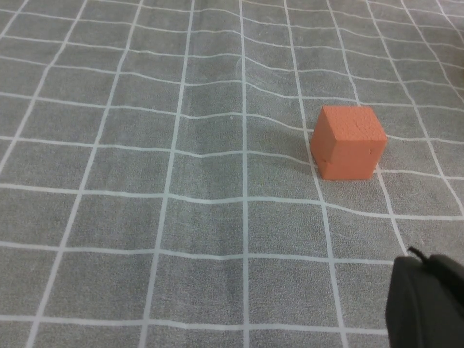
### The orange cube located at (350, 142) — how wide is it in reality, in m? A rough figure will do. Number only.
0.05

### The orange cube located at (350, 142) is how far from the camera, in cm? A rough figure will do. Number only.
27

